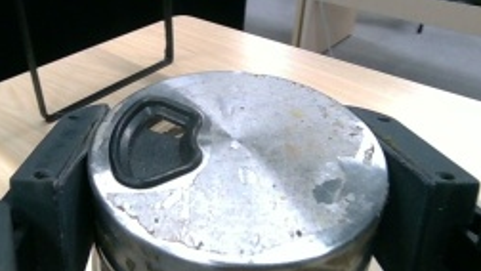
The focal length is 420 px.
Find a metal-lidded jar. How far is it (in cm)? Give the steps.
Position in the image: (239, 166)
Edges: (96, 202), (384, 202)
Size in the image = 384 - 96 = 288 px
Real size ≈ 5.1 cm
Depth = focal length × real size / size in the image = 420 × 5.1 / 288 = 7.4 cm
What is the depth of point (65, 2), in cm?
136.7
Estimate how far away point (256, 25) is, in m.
2.42
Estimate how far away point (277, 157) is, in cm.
8.1
